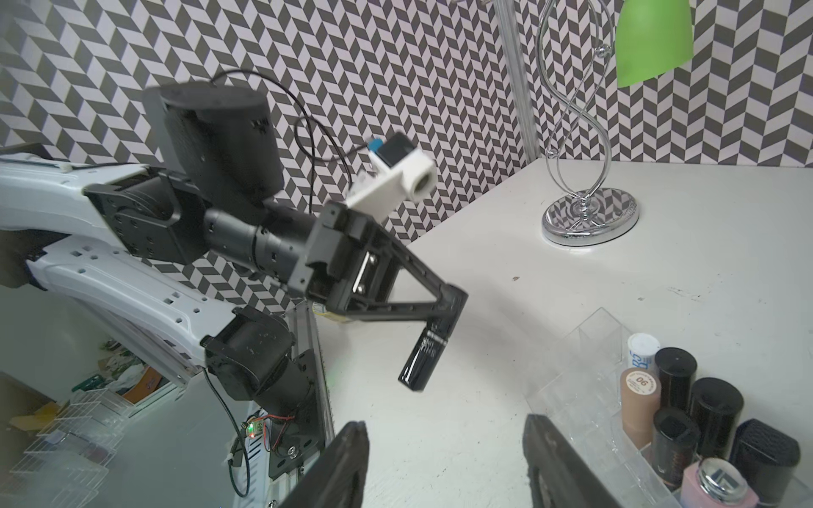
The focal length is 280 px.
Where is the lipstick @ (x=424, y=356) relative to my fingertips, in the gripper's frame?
left: 0.4cm; down: 5.1cm; forward: 8.6cm

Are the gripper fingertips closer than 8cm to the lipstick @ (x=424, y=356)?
no

